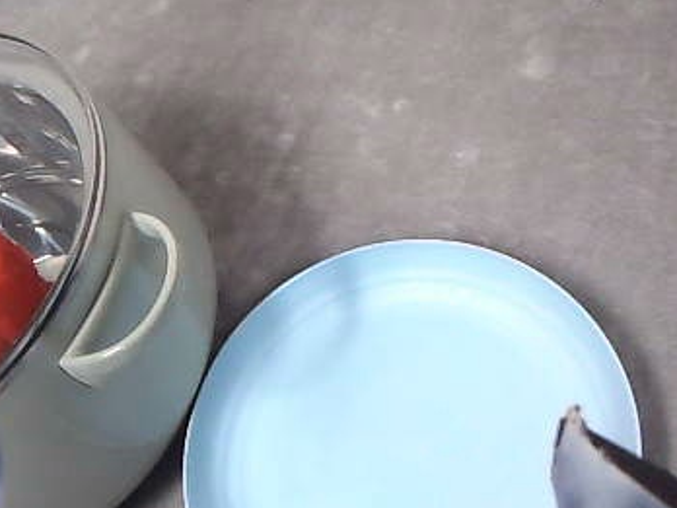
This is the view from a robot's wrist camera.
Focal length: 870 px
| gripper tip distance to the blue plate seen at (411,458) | 0.275m. |
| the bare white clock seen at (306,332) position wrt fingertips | Not visible. |
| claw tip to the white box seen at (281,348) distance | Not in frame. |
